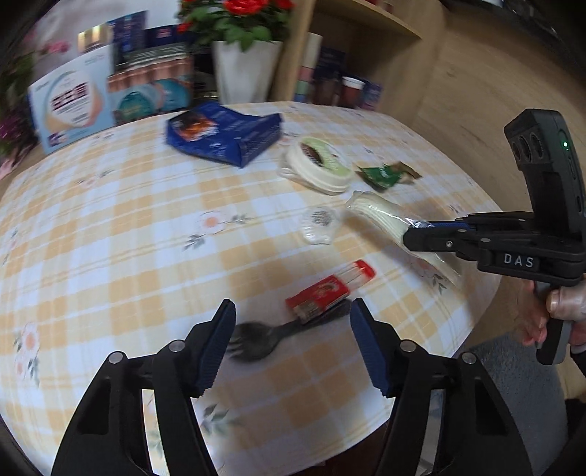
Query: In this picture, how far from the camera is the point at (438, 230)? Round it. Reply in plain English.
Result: I'd say 14 cm.
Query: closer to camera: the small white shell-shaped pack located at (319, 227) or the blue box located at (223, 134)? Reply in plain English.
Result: Closer: the small white shell-shaped pack
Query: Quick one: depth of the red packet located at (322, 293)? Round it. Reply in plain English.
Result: Its depth is about 17 cm.
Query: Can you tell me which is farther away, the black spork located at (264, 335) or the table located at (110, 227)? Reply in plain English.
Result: The farther one is the table.
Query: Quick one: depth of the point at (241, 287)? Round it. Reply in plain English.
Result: Roughly 17 cm.
